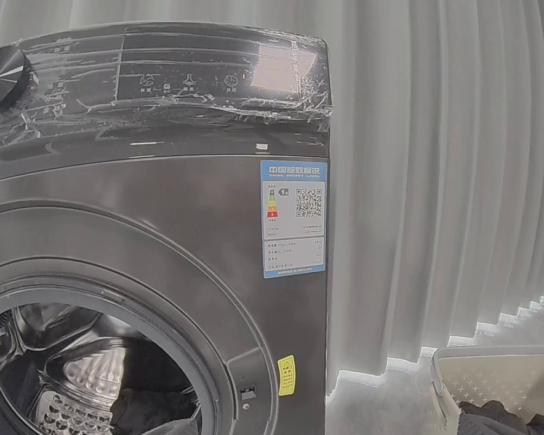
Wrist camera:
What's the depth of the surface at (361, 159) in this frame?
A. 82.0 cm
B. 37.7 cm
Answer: A
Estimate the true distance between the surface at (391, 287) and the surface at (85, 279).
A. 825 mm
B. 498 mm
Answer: A
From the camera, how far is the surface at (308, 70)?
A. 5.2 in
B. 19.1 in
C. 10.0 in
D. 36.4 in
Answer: C
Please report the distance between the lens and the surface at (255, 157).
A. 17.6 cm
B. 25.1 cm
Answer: B
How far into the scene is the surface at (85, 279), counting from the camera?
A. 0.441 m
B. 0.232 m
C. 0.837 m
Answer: B
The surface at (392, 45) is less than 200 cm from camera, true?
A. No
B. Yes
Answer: B
